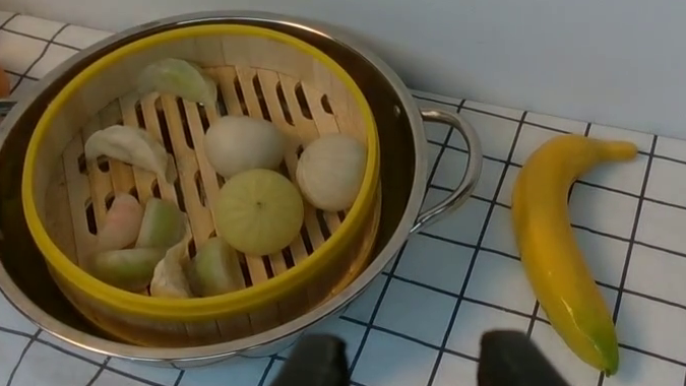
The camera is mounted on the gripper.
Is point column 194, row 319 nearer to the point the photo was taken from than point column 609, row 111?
yes

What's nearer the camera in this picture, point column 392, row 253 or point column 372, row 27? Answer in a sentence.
Between point column 392, row 253 and point column 372, row 27, the one more in the foreground is point column 392, row 253.

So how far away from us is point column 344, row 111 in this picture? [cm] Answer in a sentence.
From the viewpoint of this photo, point column 344, row 111 is 62.2 cm away.

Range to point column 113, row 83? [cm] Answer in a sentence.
The camera sees point column 113, row 83 at a depth of 65.5 cm.

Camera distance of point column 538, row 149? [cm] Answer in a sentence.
Seen from the camera, point column 538, row 149 lies at a depth of 63.5 cm.

